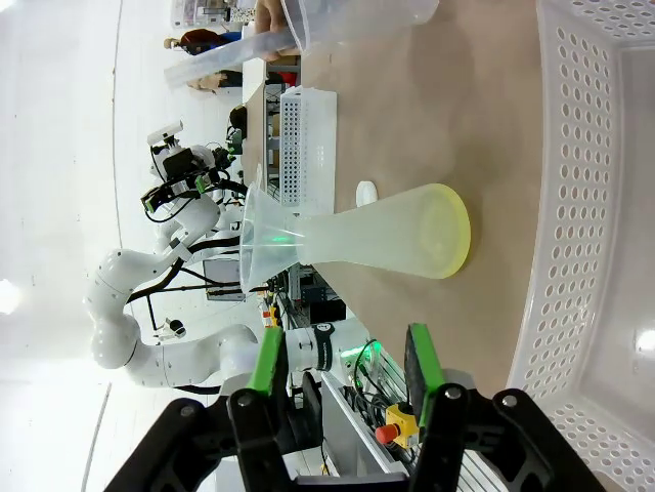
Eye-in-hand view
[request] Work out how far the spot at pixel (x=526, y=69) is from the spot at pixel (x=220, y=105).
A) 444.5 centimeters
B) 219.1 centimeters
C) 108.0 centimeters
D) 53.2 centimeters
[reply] A
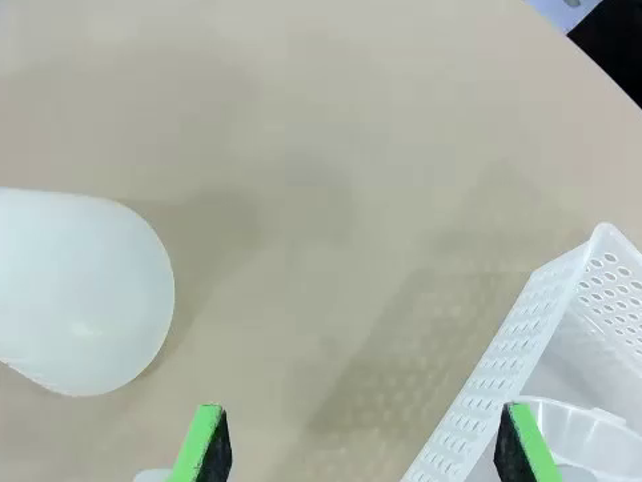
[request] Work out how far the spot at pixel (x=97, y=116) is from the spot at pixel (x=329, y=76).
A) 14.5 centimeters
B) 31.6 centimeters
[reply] A
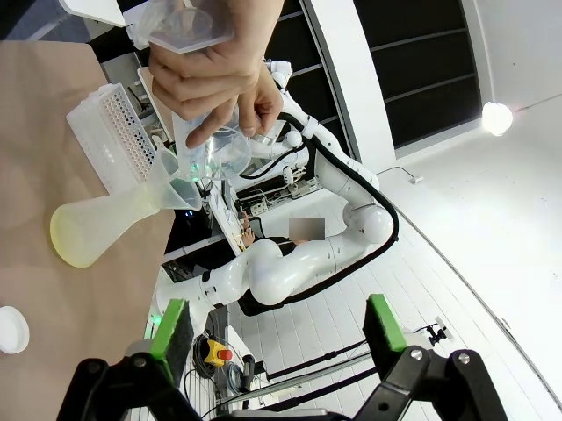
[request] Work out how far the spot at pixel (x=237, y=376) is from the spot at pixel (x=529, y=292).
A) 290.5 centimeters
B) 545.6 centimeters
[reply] A
